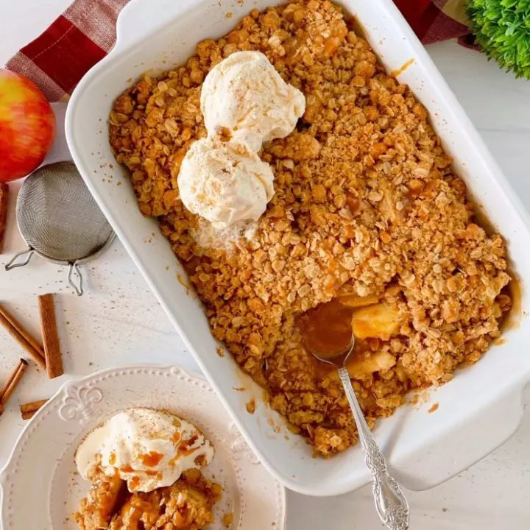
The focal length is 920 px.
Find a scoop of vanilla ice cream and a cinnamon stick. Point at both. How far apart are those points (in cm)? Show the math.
Scoop of vanilla ice cream: pixel (144, 448), depth ≈ 74.4 cm
Cinnamon stick: pixel (50, 336), depth ≈ 76.9 cm
Offset across the image ≈ 12.0 cm
Depth offset = 76.9 - 74.4 = 2.5 cm
Straight-line distance = sqrt(offset across the image^2 + depth offset^2) = sqrt(12.0^2 + 2.5^2) = 12.3 cm
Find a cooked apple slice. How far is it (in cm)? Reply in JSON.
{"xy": [375, 322], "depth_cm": 68.8}
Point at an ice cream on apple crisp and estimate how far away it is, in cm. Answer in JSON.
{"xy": [237, 140], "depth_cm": 64.9}
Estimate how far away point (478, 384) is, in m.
0.682
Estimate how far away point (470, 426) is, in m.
0.669
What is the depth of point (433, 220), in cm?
66.6
